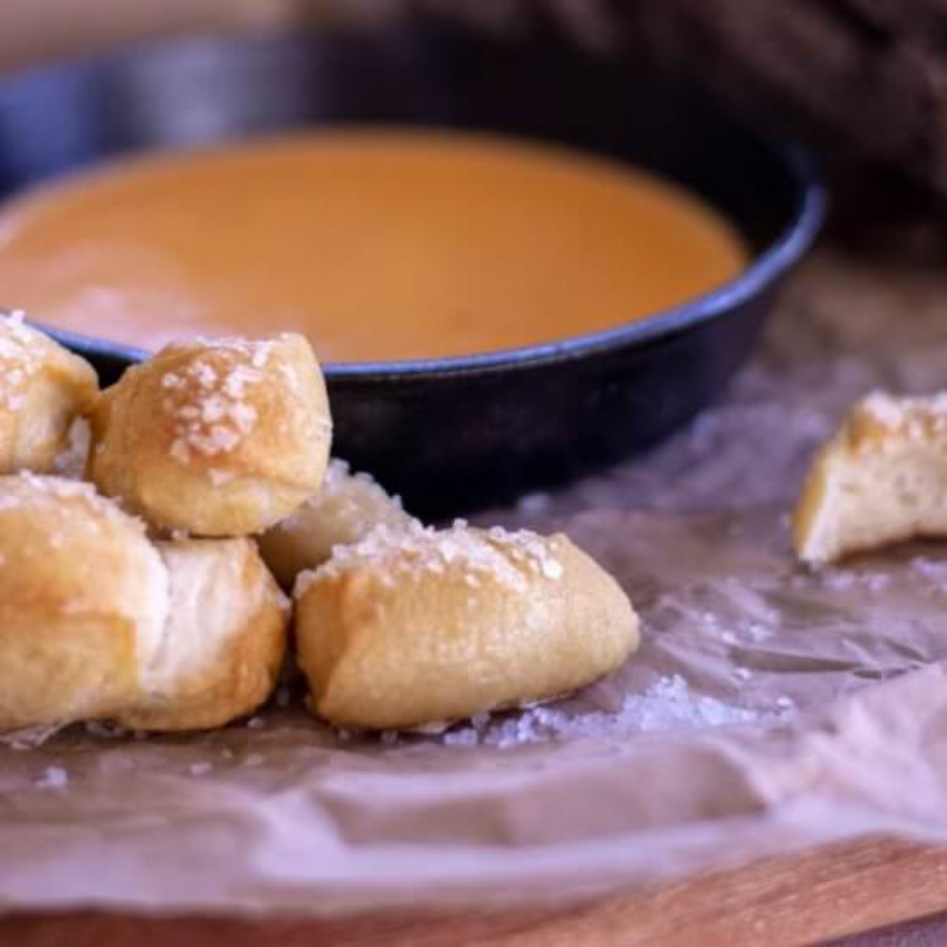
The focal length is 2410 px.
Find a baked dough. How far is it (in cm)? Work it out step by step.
Location: (453, 624)
Opposite edges: (298, 641), (632, 610)
Apparent size = √((632 - 298)² + (641 - 610)²) = 335 px
True size ≈ 4.2 cm
Distance from the camera = focal length × true size / apparent size = 2410 × 4.2 / 335 = 30.2 cm
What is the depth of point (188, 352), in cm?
30.8
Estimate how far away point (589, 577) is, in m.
0.313
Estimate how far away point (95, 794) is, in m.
0.292
